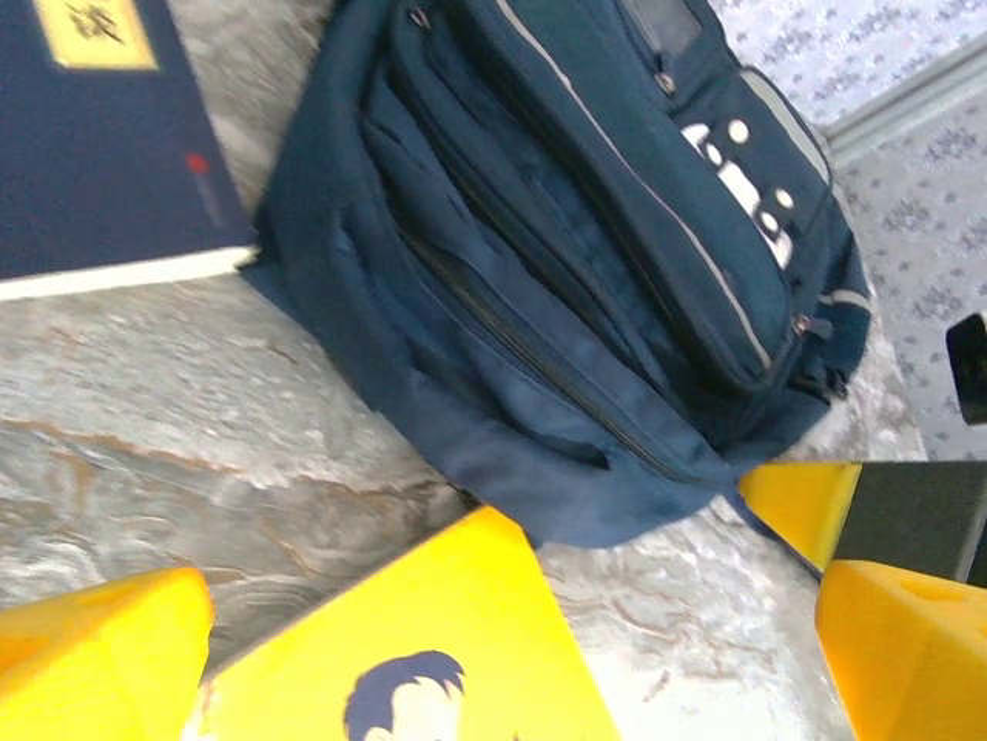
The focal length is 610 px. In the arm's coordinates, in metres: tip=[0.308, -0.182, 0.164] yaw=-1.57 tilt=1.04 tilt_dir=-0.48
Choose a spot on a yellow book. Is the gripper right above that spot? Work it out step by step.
Yellow book: pixel (449, 649)
Spot straight below the gripper: (238, 620)
Gap right in the image ~ 0.074 m
Gap up in the image ~ -0.009 m
Image right, in the arm's axes = (cos(yaw), sin(yaw)) = (cos(-1.57), sin(-1.57)) = (0.001, -1.000)
Image up, in the arm's axes = (-sin(yaw), cos(yaw)) = (1.000, 0.001)
Move = gap right * image right + gap up * image up = 0.074 * (0.001, -1.000) + (-0.009) * (1.000, 0.001) = (-0.009, -0.074) m
Goal = tip + move = (0.308, -0.182) + (-0.009, -0.074) = (0.299, -0.256) m
Distance to move = sqrt((-0.009)**2 + (-0.074)**2) = 0.075 m
Lined up (within 0.02 m)? 0.075 >= 0.02, so no
